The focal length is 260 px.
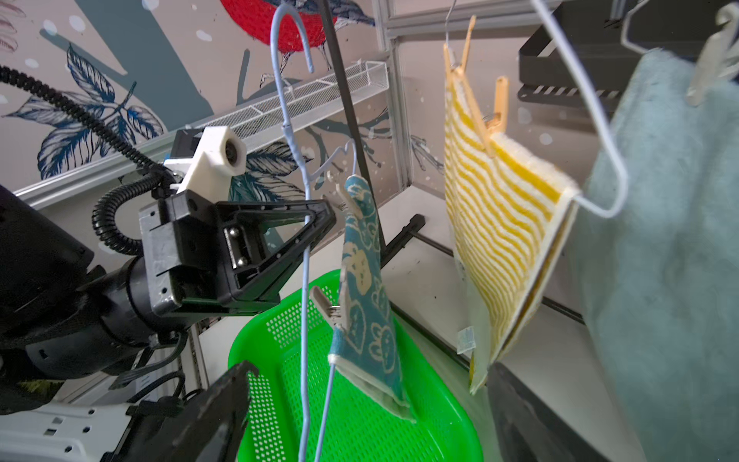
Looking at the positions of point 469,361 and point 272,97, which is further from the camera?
point 272,97

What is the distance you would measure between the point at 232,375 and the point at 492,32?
0.641m

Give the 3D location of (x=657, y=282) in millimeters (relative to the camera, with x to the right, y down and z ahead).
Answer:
(300, 52, 266)

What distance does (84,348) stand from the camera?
160mm

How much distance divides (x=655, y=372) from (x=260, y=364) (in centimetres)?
55.0

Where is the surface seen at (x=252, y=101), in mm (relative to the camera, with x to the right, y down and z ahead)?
(-239, -247, 541)

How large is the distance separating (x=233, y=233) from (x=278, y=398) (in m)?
0.404

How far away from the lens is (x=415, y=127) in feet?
2.548

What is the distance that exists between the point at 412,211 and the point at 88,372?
2.258ft

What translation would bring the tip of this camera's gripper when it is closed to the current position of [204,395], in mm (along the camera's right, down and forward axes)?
(-48, -5, -20)

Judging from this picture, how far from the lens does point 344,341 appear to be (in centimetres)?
22.8

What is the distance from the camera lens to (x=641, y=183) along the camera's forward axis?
260 mm

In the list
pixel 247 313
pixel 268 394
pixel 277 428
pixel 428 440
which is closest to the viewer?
pixel 247 313

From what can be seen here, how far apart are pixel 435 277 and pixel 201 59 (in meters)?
0.616

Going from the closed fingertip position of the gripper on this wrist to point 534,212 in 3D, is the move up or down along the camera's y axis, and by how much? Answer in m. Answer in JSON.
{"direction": "up", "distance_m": 0.061}

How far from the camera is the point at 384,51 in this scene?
0.667m

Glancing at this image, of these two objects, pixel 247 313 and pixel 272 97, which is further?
pixel 272 97

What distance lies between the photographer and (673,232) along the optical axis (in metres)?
0.243

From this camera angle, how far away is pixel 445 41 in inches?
22.67

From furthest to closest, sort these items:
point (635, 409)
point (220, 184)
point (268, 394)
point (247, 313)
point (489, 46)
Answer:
point (489, 46), point (268, 394), point (635, 409), point (220, 184), point (247, 313)

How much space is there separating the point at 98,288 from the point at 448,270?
1.822 ft

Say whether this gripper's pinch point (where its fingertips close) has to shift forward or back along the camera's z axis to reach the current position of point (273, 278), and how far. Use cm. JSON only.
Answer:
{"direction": "forward", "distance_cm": 7.9}

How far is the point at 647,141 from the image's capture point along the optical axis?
247mm

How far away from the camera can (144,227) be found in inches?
5.89

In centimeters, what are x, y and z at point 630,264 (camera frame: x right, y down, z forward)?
(29.3, 3.8, 28.8)

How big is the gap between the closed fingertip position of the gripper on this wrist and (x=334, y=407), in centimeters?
41.2

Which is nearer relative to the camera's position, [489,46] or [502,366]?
[502,366]
